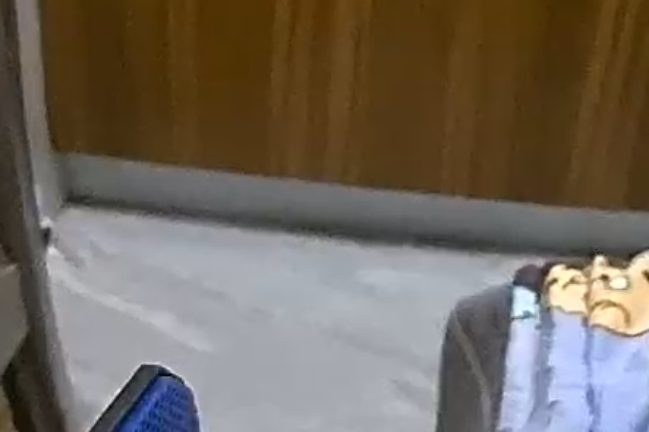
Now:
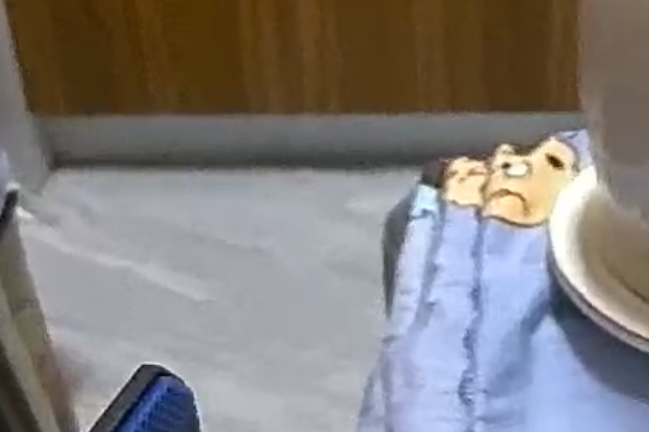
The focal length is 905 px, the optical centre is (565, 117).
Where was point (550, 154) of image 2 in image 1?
[645, 270]
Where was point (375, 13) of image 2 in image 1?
[408, 92]
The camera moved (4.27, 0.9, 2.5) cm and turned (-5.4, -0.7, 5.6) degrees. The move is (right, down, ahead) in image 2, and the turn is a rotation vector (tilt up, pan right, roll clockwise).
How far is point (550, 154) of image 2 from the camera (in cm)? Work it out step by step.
Same point in image 1: (645, 270)
Lens distortion: small
With the camera's turn undone = (645, 270) rotated by (5.4, 0.7, -5.6) degrees = (665, 175)
Shift in x = 665 - 550 = 115 px
Pixels from centre = 665 - 565 = 100 px
Depth = (focal length × move right - pixels from centre × move ahead) / shift = (905 × 4.27 - 100 × 2.5) / 115 = (3864.35 - 250) / 115 = 3614.35 / 115 = 31.4 cm
